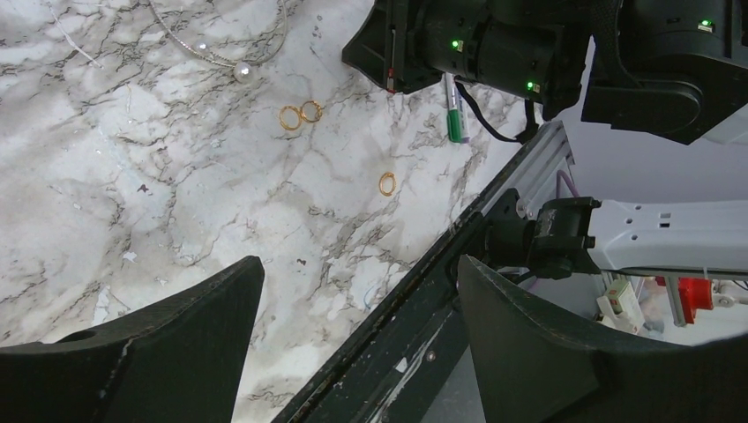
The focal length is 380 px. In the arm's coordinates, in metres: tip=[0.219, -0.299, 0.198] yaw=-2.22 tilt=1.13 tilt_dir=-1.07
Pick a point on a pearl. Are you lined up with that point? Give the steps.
Pearl: pixel (243, 70)
Going straight down, the gripper lands at: (206, 260)
Error right in the picture ≈ 0.016 m
Error up in the picture ≈ 0.149 m
Picture right, in the arm's axes = (cos(yaw), sin(yaw)) = (cos(-2.22), sin(-2.22)) = (-0.605, -0.797)
Picture up, in the arm's axes = (-sin(yaw), cos(yaw)) = (0.797, -0.605)
Move = error right × picture right + error up × picture up = 0.016 × (-0.605, -0.797) + 0.149 × (0.797, -0.605) = (0.109, -0.103) m
Target = tip + move = (0.219, -0.299) + (0.109, -0.103) = (0.328, -0.402) m
Length of the move = √(0.109² + (-0.103)²) = 0.150 m
Lined up (within 0.02 m)? 0.150 ≥ 0.02, so no
